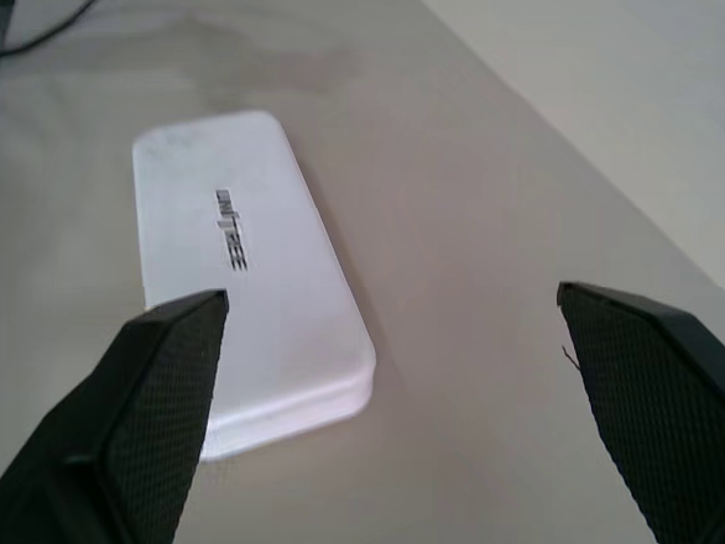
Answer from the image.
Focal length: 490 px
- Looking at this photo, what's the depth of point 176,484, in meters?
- Around 0.072 m.
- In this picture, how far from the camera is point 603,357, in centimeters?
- Around 8.7 cm.
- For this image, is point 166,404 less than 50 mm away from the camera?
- No.
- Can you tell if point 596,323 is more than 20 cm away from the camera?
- No.
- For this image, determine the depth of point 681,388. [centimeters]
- Around 6.7 cm.
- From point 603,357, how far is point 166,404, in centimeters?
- Around 7.3 cm.
